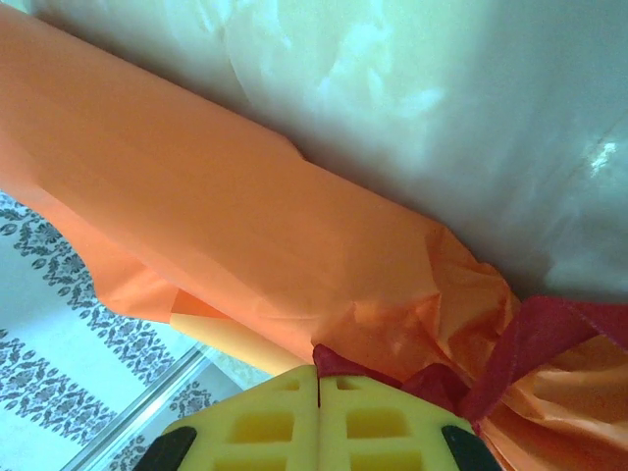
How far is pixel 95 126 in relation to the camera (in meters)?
0.160

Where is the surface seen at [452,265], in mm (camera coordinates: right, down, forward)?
(47, 9, 132)

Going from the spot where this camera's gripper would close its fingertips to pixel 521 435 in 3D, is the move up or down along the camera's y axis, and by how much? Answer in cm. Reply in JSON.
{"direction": "down", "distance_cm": 2.2}

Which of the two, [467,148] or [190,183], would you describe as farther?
[190,183]

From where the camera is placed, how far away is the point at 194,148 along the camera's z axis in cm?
15.1

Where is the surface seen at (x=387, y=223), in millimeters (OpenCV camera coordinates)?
(25, -6, 135)

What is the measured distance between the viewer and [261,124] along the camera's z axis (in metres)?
0.176

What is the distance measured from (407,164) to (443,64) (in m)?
0.037

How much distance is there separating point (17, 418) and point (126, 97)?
58.0 cm

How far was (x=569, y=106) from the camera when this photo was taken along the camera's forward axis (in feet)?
0.304

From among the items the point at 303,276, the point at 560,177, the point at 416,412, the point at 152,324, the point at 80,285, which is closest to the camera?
the point at 416,412

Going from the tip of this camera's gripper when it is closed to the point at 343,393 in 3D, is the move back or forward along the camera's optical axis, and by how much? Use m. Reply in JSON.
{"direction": "back", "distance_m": 0.019}

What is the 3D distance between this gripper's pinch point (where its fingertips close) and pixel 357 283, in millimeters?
39

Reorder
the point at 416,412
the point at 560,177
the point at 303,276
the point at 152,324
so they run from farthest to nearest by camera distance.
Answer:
the point at 152,324
the point at 303,276
the point at 560,177
the point at 416,412

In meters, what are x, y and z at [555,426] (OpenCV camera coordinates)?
(0.070, 0.054, 0.111)

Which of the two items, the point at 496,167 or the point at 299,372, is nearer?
the point at 299,372

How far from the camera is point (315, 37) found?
0.420 ft

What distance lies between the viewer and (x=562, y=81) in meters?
0.091

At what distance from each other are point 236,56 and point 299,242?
0.280ft

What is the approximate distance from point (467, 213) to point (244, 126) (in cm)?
9.5

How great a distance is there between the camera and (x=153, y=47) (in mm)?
194

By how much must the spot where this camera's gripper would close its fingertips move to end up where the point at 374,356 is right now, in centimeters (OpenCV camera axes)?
(1.8, 0.0, 2.4)

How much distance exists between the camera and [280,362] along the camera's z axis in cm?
15.4

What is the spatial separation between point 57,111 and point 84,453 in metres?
0.743

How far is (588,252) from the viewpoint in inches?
4.42

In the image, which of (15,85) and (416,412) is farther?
(15,85)

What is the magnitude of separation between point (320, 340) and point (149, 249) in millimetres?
73
